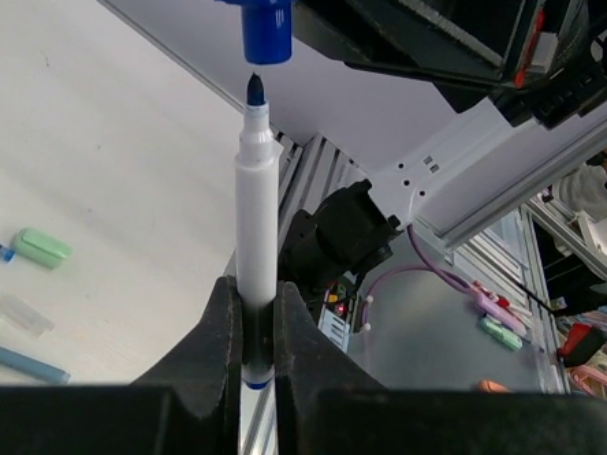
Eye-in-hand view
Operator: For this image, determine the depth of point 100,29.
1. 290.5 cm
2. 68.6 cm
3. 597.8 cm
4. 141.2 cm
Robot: 2. 68.6 cm
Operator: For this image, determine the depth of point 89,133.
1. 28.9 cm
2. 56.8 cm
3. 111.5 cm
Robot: 2. 56.8 cm
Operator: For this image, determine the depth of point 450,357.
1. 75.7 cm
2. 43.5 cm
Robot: 1. 75.7 cm
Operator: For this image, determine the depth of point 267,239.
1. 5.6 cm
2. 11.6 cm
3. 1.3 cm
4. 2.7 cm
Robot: 2. 11.6 cm
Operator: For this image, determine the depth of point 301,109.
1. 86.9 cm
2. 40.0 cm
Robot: 1. 86.9 cm
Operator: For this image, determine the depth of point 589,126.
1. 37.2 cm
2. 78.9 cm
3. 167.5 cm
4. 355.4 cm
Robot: 2. 78.9 cm
